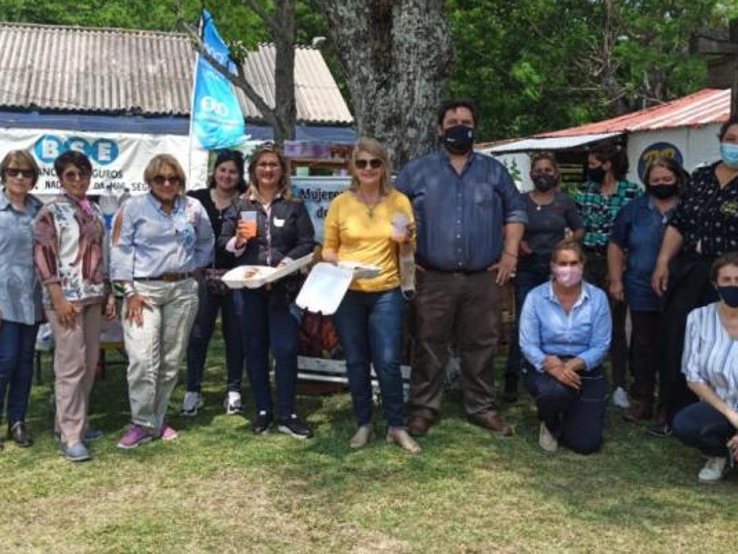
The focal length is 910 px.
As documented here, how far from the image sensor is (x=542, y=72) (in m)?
21.5

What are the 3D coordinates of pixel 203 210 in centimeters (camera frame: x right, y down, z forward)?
(-101, -41, 556)

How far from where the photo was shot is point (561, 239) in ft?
20.0

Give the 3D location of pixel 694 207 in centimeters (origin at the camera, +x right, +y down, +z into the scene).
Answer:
(189, -40, 531)

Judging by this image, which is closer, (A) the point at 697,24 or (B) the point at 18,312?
(B) the point at 18,312

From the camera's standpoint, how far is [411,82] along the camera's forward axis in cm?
639

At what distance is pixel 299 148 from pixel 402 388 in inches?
105

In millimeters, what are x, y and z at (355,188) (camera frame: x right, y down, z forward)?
(-77, -519, 5346)

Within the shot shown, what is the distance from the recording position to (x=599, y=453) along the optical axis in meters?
5.30

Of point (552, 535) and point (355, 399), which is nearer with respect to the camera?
point (552, 535)

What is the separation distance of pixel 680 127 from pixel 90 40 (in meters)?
16.2

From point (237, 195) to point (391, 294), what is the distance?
1.49 meters

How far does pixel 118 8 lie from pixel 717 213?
32293 mm

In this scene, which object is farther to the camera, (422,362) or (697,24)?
(697,24)

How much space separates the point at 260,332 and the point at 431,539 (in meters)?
2.09

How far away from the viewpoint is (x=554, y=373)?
17.0 feet

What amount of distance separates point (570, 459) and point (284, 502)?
1.72m

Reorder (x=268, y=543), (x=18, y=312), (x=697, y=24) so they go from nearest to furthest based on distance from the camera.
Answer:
(x=268, y=543)
(x=18, y=312)
(x=697, y=24)

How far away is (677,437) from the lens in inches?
199

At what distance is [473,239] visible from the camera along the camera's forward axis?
542cm

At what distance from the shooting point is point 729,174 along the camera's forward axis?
5.22 meters

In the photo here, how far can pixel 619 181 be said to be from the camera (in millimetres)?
7125

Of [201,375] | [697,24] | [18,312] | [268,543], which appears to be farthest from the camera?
[697,24]
